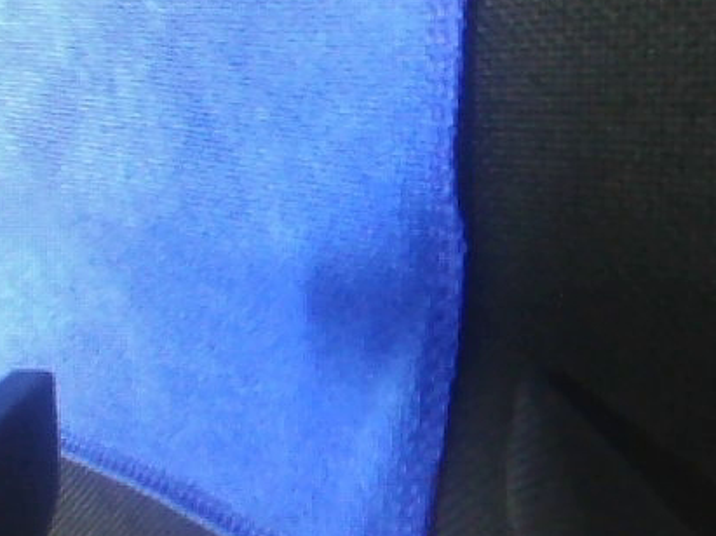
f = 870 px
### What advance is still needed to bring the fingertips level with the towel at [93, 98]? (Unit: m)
0.073m

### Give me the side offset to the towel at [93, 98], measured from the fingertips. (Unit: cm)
3.8cm left

